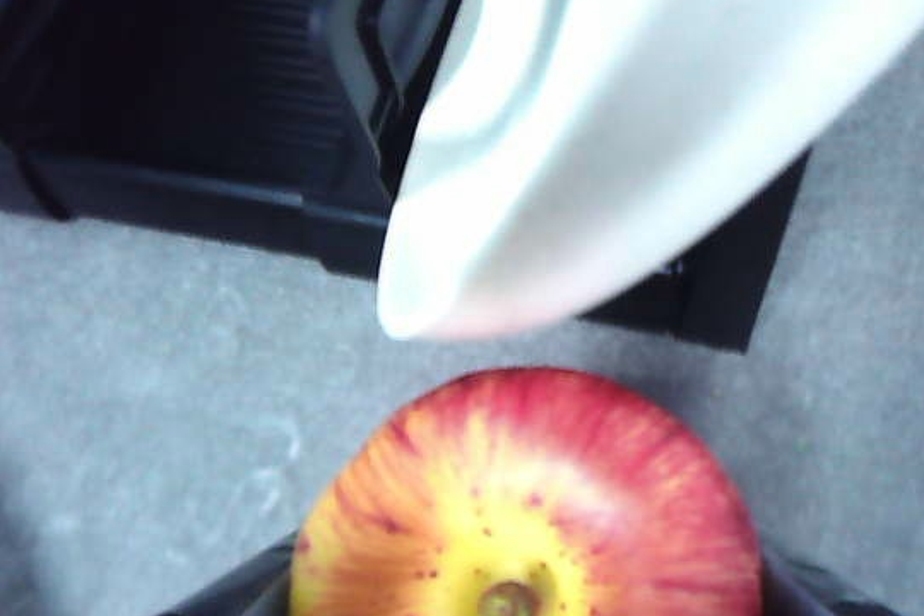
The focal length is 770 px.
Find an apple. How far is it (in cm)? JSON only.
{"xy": [527, 567], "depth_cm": 10.2}
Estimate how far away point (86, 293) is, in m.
0.199
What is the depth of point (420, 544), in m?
0.102
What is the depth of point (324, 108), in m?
0.203
